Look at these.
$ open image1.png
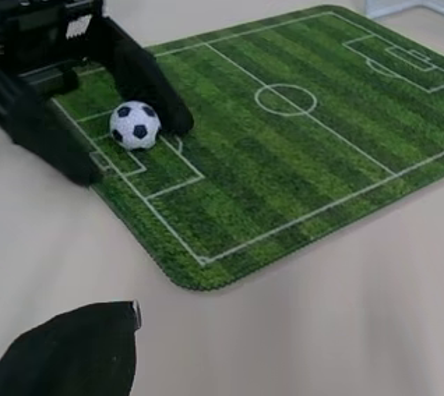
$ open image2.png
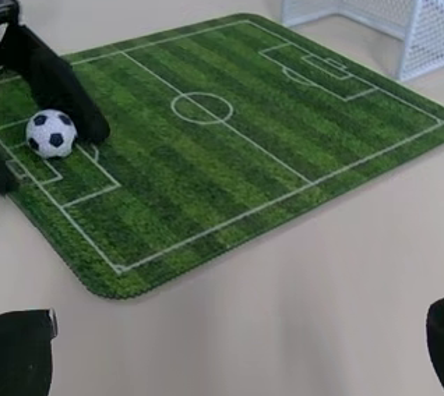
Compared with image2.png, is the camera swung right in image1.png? no
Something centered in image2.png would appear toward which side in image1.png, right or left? right
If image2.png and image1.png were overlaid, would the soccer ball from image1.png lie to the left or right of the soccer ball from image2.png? right
